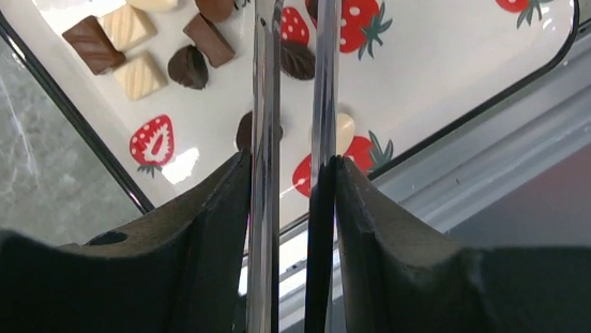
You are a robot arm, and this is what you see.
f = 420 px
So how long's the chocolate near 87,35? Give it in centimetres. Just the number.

3.4

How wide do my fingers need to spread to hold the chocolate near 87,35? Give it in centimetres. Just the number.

2.1

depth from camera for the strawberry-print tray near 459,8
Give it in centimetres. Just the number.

31.2

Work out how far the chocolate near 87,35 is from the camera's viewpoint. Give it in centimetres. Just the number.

26.1

